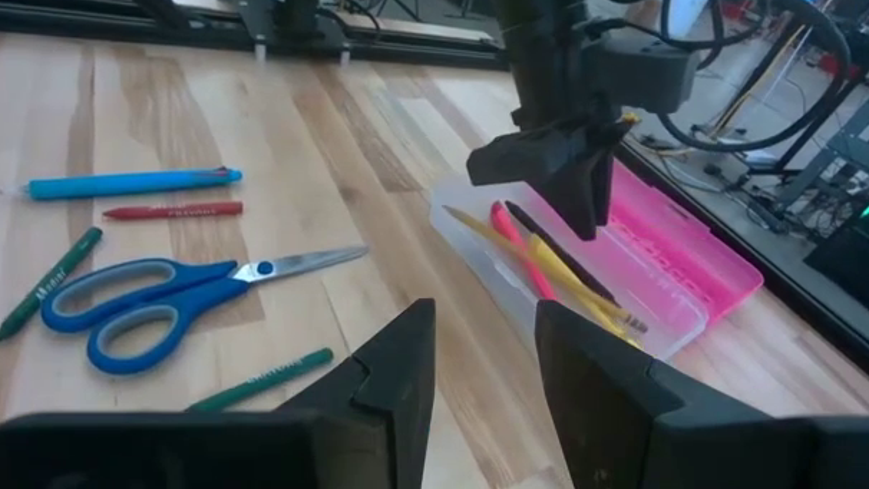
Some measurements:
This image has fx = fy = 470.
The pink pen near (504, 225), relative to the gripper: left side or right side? Right, I think.
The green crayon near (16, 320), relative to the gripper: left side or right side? Left, I think.
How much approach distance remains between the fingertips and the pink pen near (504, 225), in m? Roughly 0.300 m ahead of the tips.
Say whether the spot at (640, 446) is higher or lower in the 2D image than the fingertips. In the 2D image, the spot at (640, 446) appears lower than the fingertips.
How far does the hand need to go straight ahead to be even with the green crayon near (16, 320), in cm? The green crayon near (16, 320): 11.7 cm.
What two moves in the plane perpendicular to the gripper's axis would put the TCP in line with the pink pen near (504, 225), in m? Go 0.043 m right and 0.081 m down.
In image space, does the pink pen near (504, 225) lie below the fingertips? No.
